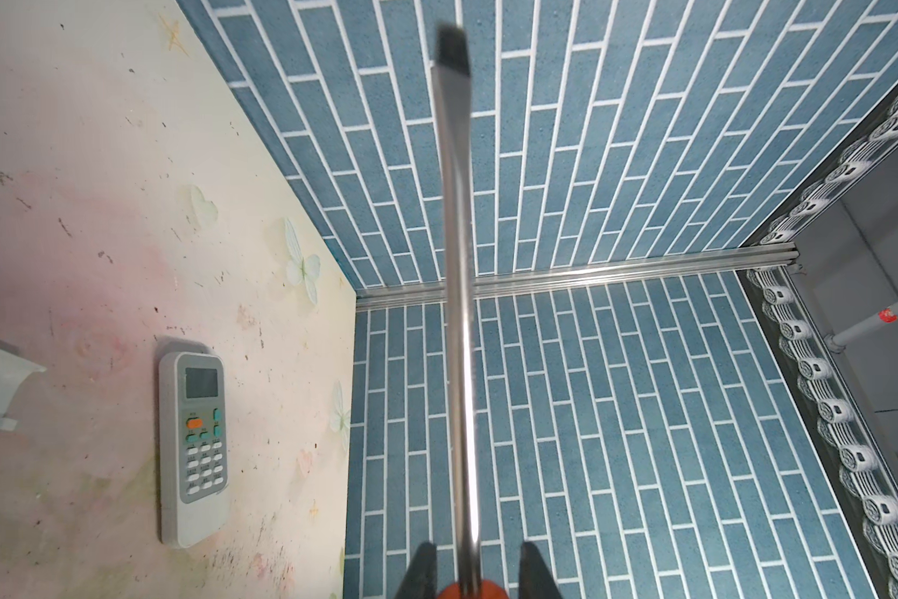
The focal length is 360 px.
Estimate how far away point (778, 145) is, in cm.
54.9
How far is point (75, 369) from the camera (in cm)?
21.6
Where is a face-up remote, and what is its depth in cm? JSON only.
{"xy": [192, 401], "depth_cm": 28.2}
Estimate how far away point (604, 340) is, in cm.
75.0
